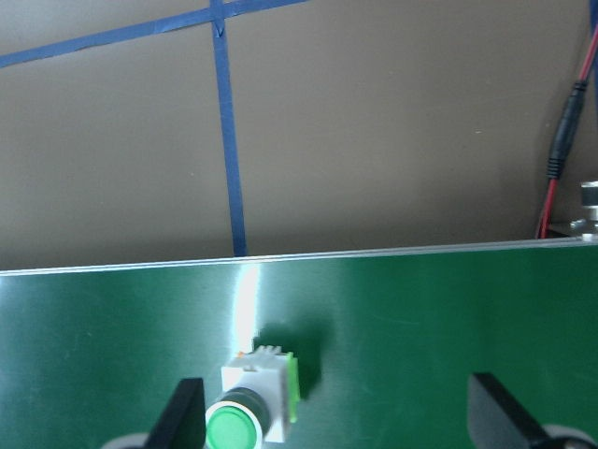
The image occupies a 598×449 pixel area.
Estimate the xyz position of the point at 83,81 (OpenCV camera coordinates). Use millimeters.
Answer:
(-173, -112, 339)

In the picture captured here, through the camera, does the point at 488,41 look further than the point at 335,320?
Yes

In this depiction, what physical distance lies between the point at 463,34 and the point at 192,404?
0.264 meters

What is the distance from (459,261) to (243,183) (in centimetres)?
16.3

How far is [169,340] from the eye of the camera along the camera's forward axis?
0.848 ft

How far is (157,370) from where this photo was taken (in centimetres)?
26.1

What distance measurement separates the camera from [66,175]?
0.348 meters

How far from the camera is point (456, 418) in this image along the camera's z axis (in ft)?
0.733

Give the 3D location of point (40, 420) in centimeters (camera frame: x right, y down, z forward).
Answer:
(-17.2, 12.9, 28.1)

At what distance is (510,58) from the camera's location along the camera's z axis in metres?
0.269

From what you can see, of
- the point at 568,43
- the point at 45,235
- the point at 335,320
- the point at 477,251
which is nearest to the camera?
the point at 477,251

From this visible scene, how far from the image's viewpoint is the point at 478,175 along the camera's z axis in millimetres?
277

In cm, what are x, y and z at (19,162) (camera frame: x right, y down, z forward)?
(-23.6, -5.1, 35.8)

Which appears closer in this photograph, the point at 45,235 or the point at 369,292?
the point at 369,292

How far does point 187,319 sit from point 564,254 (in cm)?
20.4

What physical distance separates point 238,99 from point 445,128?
0.474ft

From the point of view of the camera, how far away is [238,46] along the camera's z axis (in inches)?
12.15

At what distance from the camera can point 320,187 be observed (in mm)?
301

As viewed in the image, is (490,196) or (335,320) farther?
(490,196)

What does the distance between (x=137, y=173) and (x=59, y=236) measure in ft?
0.293

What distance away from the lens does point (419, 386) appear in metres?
0.227

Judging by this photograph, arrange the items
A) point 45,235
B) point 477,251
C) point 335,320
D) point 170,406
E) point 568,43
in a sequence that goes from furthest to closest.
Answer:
point 45,235, point 568,43, point 335,320, point 477,251, point 170,406

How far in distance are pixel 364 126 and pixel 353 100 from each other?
19 mm
